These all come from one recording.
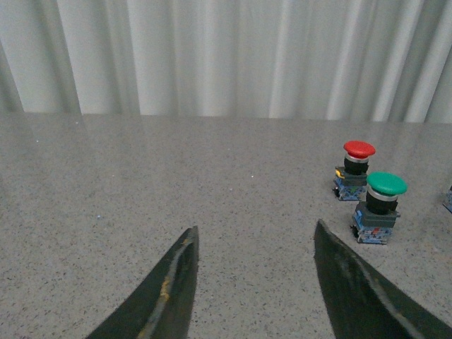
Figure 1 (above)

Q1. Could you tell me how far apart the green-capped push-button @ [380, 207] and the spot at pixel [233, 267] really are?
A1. 0.163 metres

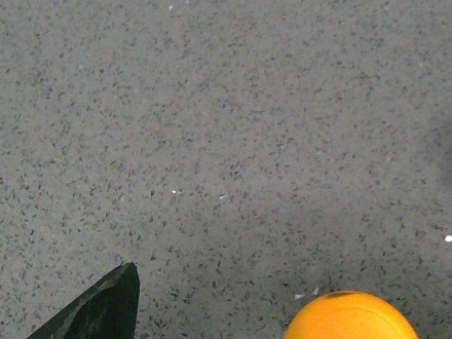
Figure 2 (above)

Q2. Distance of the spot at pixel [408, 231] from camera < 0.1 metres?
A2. no

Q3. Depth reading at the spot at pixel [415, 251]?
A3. 0.182 metres

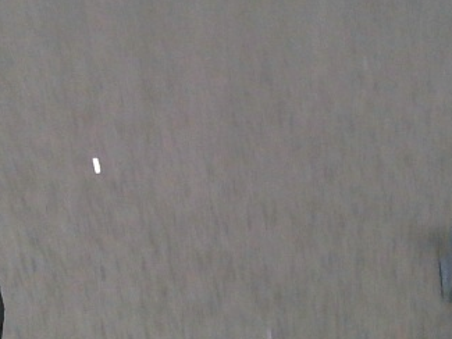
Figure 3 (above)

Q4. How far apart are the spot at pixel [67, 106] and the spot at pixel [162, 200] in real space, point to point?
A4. 0.126 metres

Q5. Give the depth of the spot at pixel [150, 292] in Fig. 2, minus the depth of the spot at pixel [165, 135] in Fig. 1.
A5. -0.400 metres

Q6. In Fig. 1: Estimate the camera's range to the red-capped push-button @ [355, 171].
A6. 0.366 metres

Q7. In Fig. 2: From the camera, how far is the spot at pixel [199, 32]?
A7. 0.262 metres

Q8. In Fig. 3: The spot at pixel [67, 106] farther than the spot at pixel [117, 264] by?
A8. 0.113 metres

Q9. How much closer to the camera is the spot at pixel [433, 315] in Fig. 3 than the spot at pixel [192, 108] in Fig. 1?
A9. 0.406 metres

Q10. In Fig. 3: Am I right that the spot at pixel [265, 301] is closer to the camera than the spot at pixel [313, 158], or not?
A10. yes

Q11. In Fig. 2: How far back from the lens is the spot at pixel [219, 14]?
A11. 0.268 metres

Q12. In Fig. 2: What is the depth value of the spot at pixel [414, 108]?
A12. 0.220 metres

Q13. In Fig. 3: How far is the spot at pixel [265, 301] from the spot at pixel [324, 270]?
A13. 0.040 metres

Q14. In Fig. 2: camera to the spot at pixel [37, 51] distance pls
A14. 0.265 metres

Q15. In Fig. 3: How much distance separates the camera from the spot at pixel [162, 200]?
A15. 0.336 metres

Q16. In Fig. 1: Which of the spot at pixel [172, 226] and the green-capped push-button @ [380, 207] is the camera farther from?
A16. the spot at pixel [172, 226]

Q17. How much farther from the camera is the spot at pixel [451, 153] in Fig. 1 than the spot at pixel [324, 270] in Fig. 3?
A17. 0.219 metres

